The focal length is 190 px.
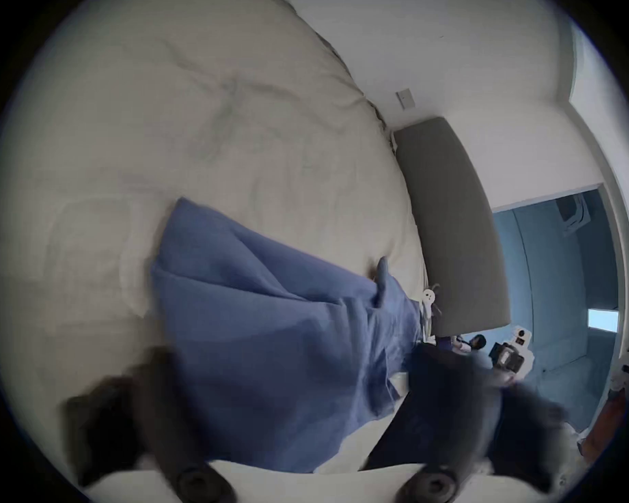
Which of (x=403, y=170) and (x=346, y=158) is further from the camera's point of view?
(x=403, y=170)

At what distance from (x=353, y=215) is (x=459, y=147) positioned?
1.31m

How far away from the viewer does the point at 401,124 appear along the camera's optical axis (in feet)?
3.98

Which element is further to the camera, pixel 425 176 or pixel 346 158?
pixel 425 176

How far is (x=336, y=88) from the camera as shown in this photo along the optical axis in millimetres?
398

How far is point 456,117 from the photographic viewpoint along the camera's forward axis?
3.295 ft

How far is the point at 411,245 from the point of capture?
2.371 ft

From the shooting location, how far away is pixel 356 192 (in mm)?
311

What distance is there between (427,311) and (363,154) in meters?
0.73

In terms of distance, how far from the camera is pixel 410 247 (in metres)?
0.70

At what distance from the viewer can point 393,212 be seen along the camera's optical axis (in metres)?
0.54

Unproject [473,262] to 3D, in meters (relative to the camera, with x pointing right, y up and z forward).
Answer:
(0.863, -0.058, 0.827)

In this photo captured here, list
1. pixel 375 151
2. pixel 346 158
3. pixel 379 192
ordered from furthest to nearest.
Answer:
pixel 375 151, pixel 379 192, pixel 346 158

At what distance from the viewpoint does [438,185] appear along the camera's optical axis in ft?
3.35

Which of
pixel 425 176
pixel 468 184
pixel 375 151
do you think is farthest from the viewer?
pixel 425 176

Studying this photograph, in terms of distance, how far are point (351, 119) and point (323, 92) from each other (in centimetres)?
13.8

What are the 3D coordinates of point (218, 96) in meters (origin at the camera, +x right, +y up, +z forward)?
(-0.081, 0.129, 0.115)

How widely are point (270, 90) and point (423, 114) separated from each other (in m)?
1.53

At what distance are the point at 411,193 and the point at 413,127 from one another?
1.977 ft

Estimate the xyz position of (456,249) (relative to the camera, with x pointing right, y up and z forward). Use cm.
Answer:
(79.7, 1.3, 89.9)

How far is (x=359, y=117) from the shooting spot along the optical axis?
50.9 cm

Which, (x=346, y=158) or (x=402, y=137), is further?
(x=402, y=137)

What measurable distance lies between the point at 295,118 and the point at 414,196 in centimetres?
114.4
